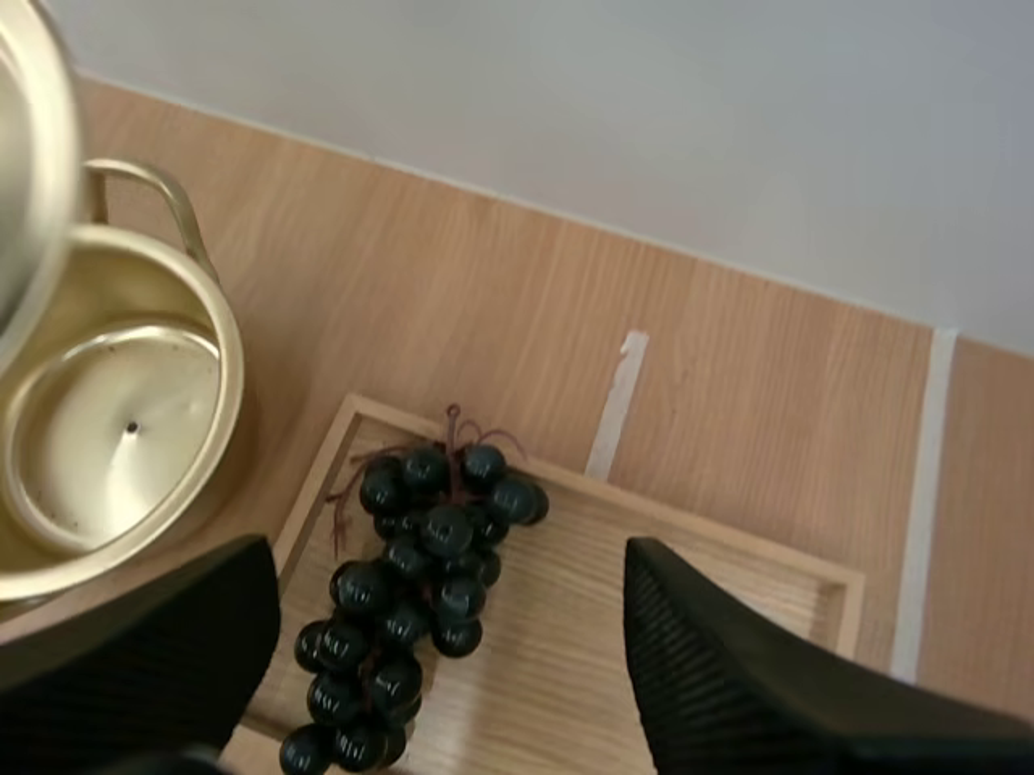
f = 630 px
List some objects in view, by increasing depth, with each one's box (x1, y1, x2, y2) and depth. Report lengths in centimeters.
1. gold pot lid: [0, 0, 82, 375], 16.6 cm
2. dark grape bunch: [280, 407, 549, 775], 25.2 cm
3. wooden tray: [225, 396, 864, 775], 28.3 cm
4. gold metal pot: [0, 160, 244, 604], 32.8 cm

